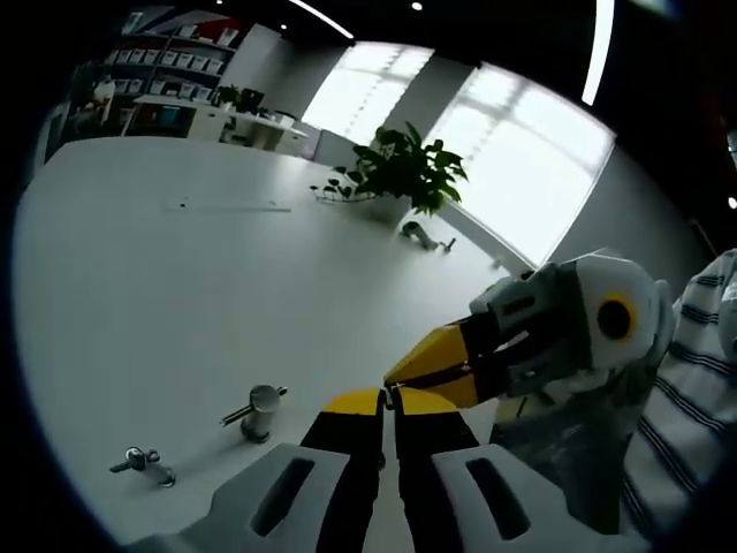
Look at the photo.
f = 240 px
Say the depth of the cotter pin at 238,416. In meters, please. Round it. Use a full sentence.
The cotter pin at 238,416 appears at a camera distance of 0.11 meters.
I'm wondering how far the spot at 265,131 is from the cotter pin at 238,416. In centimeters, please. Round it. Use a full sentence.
The estimated distance from the spot at 265,131 to the cotter pin at 238,416 is 364 centimeters.
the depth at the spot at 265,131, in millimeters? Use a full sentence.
From the viewpoint of this photo, the spot at 265,131 is 2590 millimeters away.
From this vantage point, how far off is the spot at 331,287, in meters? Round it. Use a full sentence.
The spot at 331,287 appears at a camera distance of 0.37 meters.
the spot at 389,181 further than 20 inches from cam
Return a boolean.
true
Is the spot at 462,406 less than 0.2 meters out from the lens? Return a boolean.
true
